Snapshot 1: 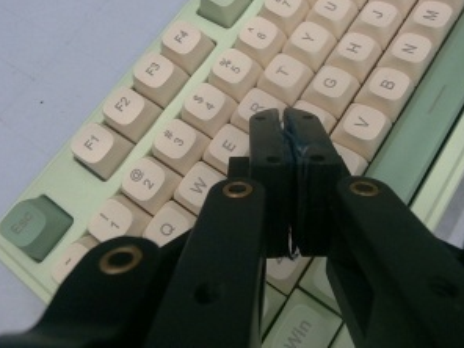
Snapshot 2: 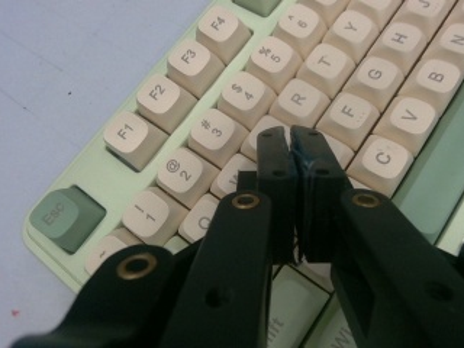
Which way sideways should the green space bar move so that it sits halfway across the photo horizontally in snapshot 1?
left
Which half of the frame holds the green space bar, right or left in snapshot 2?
right
